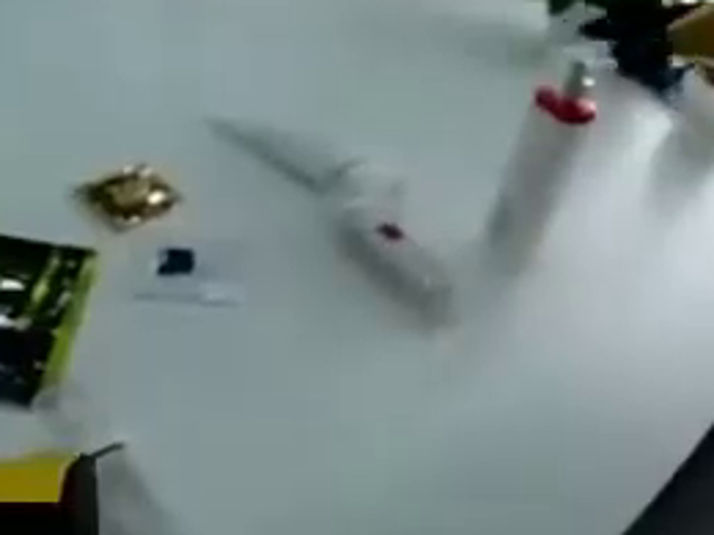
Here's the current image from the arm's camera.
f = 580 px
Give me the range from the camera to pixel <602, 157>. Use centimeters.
Pixel <602, 157> sits about 66.1 cm away.
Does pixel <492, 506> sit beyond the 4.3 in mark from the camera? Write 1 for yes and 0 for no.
1
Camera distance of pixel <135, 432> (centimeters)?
It's 25.3 cm away.
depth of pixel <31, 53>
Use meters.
Maybe 0.544 m.
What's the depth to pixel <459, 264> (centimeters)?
About 41.8 cm.
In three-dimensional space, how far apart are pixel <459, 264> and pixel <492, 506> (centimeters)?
About 19.7 cm, straight-line.
